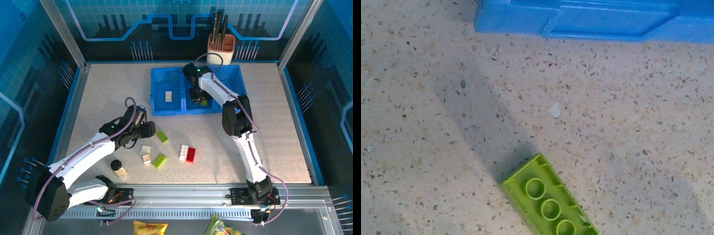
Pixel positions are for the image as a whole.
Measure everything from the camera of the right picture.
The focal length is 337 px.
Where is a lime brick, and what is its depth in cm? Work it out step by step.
Location: (550, 208)
Opposite edges: (532, 225), (571, 195)
Size in the image = sqrt((571 - 532)^2 + (225 - 195)^2) = 49 px
Physical size: about 3.1 cm
Distance = focal length * physical size / size in the image = 337 * 3.1 / 49 = 21.3 cm
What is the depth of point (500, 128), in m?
0.214
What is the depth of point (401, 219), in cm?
19.3
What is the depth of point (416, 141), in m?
0.200
